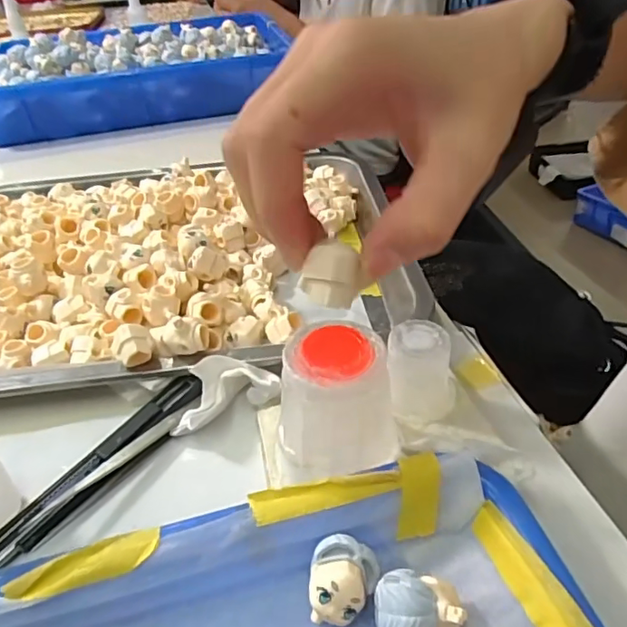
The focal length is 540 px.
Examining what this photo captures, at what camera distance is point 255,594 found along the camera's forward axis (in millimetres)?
198

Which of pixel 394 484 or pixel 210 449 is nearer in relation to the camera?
pixel 394 484

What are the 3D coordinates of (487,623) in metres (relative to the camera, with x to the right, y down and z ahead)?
(0.059, 0.105, 0.181)

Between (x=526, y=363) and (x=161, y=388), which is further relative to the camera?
(x=526, y=363)

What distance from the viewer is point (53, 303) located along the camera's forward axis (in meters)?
0.333

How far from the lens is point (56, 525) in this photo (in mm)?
228

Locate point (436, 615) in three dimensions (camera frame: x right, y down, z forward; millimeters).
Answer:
(40, 98, 173)

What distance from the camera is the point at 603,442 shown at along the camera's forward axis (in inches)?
11.78

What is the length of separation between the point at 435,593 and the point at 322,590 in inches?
1.48

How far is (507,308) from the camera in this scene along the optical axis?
0.538 meters

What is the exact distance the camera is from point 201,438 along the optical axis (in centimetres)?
26.2

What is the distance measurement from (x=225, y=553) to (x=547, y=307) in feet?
1.437

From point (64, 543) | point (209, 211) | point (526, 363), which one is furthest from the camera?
point (526, 363)

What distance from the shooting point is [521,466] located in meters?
0.211

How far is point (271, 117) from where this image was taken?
0.500 ft

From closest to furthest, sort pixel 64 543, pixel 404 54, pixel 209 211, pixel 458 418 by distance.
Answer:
1. pixel 404 54
2. pixel 64 543
3. pixel 458 418
4. pixel 209 211

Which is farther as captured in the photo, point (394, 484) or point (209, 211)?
point (209, 211)

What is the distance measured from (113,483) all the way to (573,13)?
27.0 centimetres

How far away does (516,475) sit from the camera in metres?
0.209

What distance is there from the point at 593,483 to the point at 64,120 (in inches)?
23.89

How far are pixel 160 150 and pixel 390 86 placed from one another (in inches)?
18.98

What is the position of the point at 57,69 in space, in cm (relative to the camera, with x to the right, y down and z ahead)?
(-28.2, -26.8, 59.5)

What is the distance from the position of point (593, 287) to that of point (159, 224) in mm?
1503
